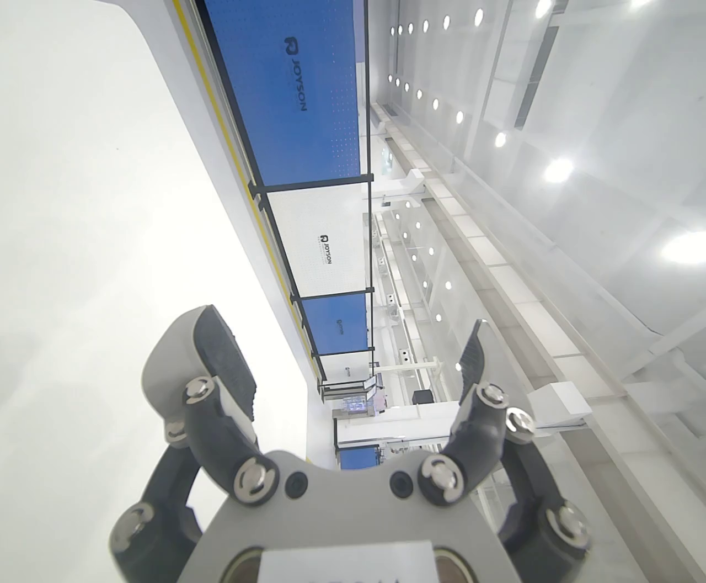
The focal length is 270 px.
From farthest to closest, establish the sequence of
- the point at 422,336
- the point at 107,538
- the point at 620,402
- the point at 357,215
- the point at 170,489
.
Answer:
1. the point at 422,336
2. the point at 620,402
3. the point at 357,215
4. the point at 107,538
5. the point at 170,489

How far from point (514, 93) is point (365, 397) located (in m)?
4.933

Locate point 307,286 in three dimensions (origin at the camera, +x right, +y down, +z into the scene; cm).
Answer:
(-48.8, -24.5, 291.4)

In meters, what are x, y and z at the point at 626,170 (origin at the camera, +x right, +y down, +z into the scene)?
(2.792, -1.384, 2.401)

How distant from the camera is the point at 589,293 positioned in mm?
2994

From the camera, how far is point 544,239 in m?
3.456

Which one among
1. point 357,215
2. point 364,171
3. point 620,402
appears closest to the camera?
point 364,171

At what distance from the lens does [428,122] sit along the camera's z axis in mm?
5666

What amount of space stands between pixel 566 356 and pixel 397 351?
2703 mm

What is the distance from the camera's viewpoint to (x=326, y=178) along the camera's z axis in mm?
2159

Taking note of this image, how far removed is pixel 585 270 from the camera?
2.993 m

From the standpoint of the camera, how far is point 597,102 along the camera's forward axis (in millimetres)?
2529

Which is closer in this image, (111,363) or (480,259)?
(111,363)

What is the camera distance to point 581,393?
112.97 inches

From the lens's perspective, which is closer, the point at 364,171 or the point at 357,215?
the point at 364,171

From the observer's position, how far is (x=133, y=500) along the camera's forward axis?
21.9 centimetres

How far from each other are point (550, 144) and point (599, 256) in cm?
156.5

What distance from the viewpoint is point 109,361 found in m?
0.213

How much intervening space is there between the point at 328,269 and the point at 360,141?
4.107 ft

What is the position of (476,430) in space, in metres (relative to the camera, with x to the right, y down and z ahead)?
(0.037, 0.036, 0.072)

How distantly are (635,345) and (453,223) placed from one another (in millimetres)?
3162

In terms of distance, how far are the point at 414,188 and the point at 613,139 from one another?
3.406m

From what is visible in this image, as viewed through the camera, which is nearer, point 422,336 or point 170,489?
point 170,489
